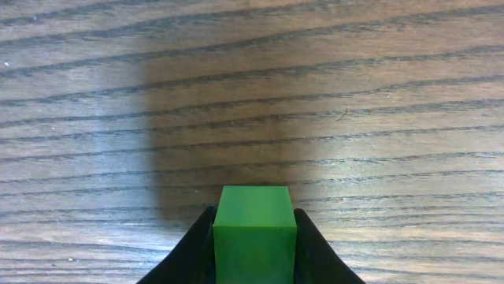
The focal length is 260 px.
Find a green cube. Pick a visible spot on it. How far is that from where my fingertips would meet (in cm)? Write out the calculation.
Where the fingertips would meet: at (251, 224), depth ≈ 9.9 cm
Green cube: at (254, 224), depth ≈ 7.9 cm
Ahead = object depth − fingertip depth = 7.9 − 9.9 = -2.0 cm
Right of the fingertips ≈ 0.1 cm
Down from the fingertips ≈ -0.6 cm
Total distance = √(ahead² + right² + down²) = √((-2.0)² + 0.1² + (-0.6)²) = 2.1 cm
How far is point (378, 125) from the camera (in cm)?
9.7
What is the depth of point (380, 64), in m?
0.092
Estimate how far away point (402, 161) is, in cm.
10.2
